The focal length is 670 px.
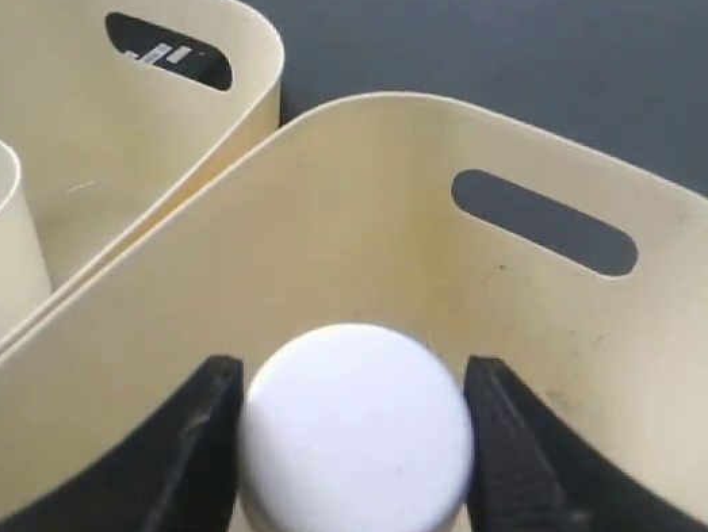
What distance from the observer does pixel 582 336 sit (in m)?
0.29

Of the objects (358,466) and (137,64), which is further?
(137,64)

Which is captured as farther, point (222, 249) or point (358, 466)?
point (222, 249)

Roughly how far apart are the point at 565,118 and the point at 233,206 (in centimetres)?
41.0

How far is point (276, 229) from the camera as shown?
0.27 meters

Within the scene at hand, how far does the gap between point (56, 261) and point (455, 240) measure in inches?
8.69

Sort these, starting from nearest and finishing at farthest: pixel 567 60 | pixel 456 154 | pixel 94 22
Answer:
pixel 456 154 < pixel 94 22 < pixel 567 60

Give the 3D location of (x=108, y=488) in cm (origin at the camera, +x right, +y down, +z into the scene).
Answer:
(-2.7, 2.4, 7.6)

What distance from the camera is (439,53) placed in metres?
0.61

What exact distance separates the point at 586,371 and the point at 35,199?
31.1 centimetres

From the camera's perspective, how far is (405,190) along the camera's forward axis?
0.979 feet

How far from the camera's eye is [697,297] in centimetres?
23.6

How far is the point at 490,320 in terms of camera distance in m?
0.32

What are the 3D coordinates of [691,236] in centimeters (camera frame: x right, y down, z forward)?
(12.0, -1.1, 23.8)

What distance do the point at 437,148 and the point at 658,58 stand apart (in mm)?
286

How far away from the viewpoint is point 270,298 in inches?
10.98

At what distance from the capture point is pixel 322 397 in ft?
0.34

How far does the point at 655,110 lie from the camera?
1.655 ft

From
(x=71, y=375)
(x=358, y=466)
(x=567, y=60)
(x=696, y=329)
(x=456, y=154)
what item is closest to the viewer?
(x=358, y=466)

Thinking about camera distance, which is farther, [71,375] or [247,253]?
[247,253]

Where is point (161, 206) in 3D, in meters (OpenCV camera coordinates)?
(-0.063, -0.020, 0.218)

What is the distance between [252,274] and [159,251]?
0.05 meters
